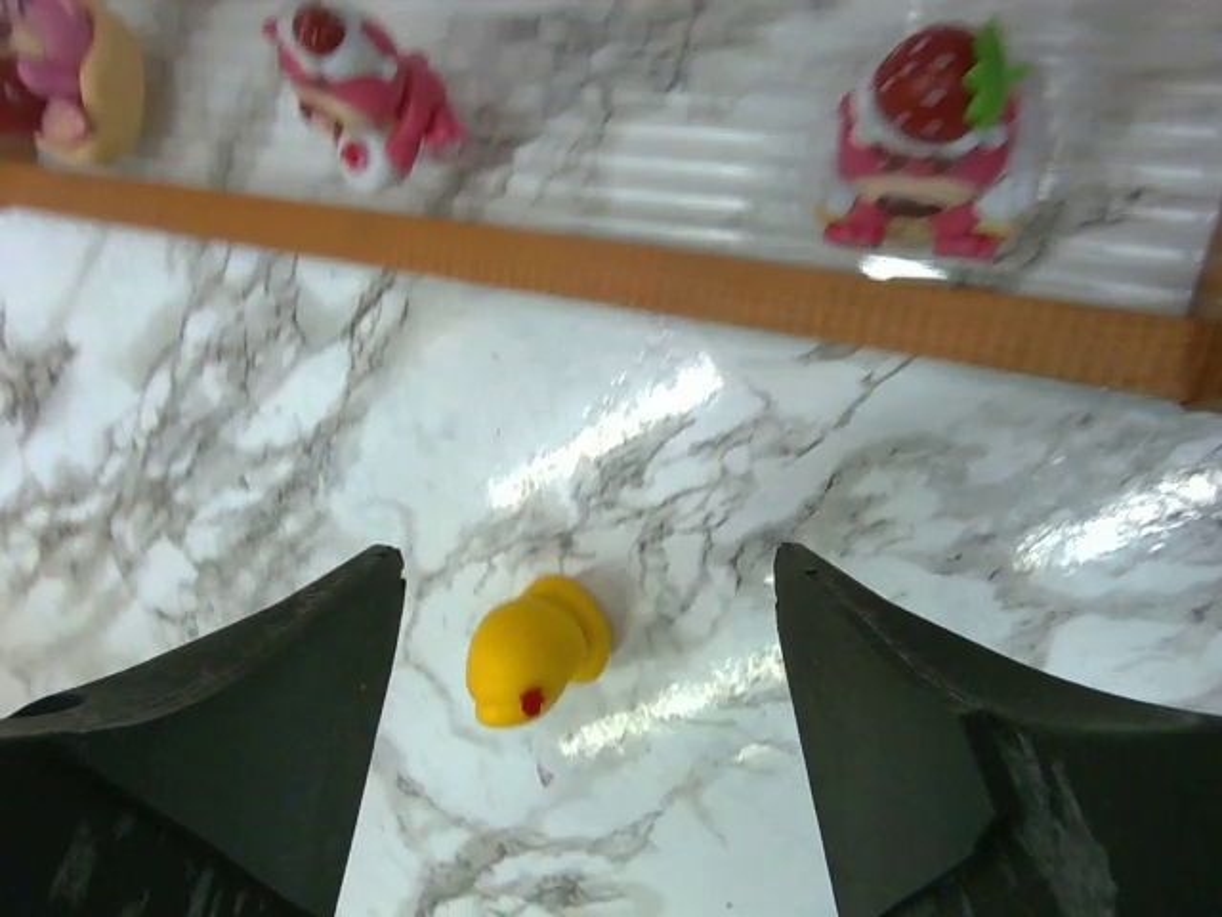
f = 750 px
Prompt: How wide does the yellow toy seen at x=545, y=640 measure (cm)? Roughly is fine.
Response: 3 cm

Prompt: From this vantage point, how far off is the yellow toy seen at x=545, y=640 (cm)? Roughly is fine.
Response: 24 cm

Prompt: From where this photo was taken, how far away is the pink toy seen at x=375, y=96 (cm)? Roughly is fine.
Response: 22 cm

